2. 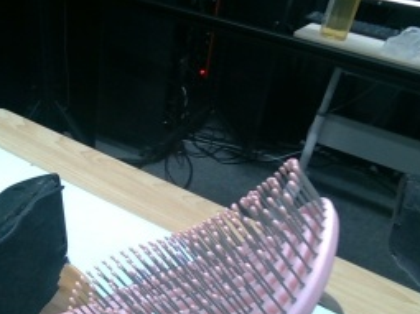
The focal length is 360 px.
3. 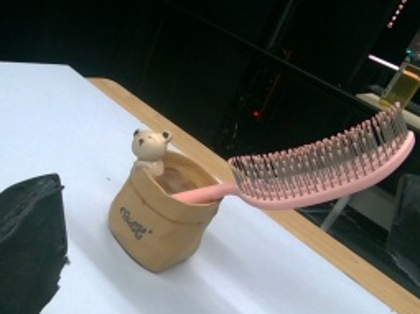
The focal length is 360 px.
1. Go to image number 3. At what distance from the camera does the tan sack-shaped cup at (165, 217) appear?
0.3 meters
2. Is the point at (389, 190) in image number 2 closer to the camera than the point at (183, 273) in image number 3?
Nope
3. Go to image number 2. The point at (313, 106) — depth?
1.7 meters
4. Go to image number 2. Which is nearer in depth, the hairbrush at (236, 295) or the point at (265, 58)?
The hairbrush at (236, 295)
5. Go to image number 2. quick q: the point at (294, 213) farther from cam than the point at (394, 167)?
Nope
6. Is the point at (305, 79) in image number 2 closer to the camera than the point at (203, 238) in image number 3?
Nope
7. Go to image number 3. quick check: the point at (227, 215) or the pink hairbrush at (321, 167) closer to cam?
The pink hairbrush at (321, 167)
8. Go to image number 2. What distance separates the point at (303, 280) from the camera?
0.1 meters
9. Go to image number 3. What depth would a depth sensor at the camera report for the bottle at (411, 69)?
1.1 meters
